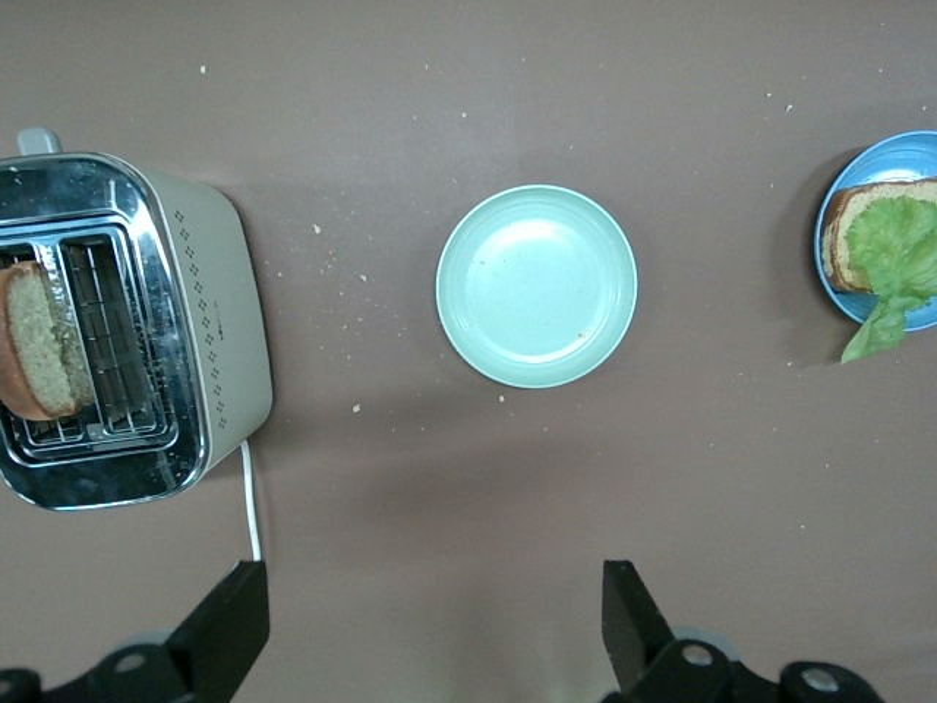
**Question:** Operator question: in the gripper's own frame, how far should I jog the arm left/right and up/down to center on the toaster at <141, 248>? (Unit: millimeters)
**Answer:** You'd move 214mm left and 117mm up.

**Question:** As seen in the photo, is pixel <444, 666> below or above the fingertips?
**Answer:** Pixel <444, 666> appears below the fingertips in the photo.

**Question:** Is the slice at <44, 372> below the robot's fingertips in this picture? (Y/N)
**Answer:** N.

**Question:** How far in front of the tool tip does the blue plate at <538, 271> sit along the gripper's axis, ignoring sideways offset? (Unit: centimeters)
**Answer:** That'd be 41.7cm.

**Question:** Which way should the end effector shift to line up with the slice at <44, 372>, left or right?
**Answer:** Left, as far as I can tell.

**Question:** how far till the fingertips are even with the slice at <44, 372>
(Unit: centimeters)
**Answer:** 20.4cm forward.

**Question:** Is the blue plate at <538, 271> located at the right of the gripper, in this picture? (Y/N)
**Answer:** Y

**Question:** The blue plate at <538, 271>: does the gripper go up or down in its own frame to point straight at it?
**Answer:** You'd move up.

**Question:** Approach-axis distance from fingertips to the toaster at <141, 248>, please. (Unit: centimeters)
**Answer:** 22.6cm more.

